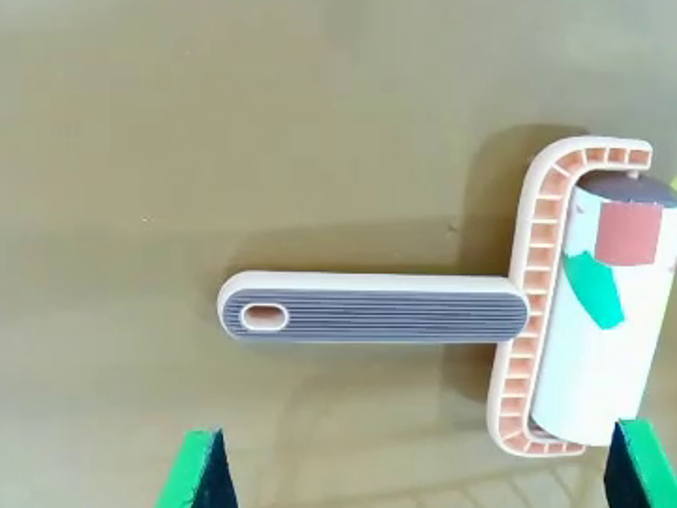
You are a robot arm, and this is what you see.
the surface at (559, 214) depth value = 23.1 centimeters
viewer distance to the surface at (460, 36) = 22.9 centimeters
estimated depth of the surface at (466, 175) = 24.8 centimeters
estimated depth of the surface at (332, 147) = 23.5 centimeters
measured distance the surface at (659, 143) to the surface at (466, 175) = 8.8 centimeters
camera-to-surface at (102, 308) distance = 23.9 centimeters
